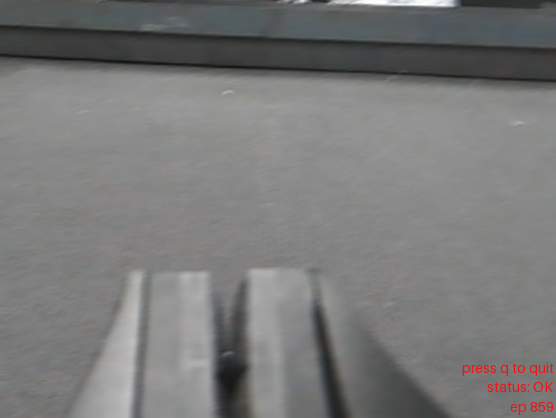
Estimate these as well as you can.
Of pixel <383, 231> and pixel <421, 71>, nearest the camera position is pixel <383, 231>.
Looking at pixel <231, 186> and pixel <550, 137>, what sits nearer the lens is pixel <231, 186>.
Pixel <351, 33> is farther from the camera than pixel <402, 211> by 347 millimeters.
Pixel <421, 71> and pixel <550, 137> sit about 236 millimeters from each other.
